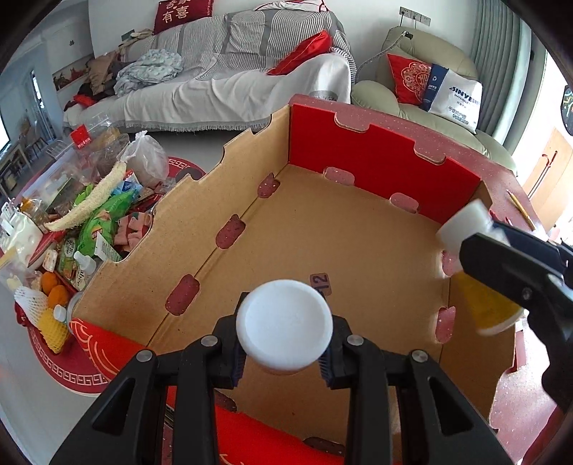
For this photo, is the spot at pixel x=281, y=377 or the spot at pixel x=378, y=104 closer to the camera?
spot at pixel x=281, y=377

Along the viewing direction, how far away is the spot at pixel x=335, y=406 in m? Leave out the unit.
0.128

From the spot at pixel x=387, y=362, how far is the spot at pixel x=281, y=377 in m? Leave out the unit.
0.101

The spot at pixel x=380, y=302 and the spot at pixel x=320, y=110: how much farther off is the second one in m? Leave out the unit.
0.033

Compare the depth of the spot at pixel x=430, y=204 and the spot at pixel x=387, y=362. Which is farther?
spot at pixel x=430, y=204

